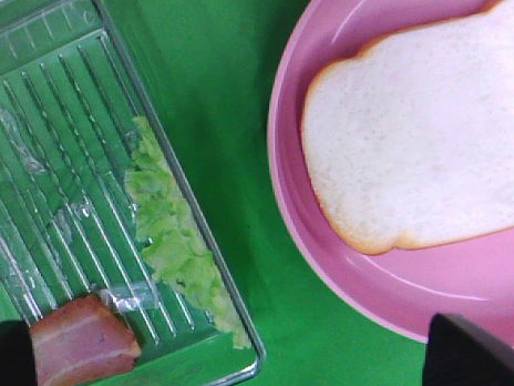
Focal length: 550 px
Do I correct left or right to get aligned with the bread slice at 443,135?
right

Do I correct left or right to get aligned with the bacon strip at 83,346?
left

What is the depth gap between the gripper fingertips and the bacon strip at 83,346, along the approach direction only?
6.2 inches

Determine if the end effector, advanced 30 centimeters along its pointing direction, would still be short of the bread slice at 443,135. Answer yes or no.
no

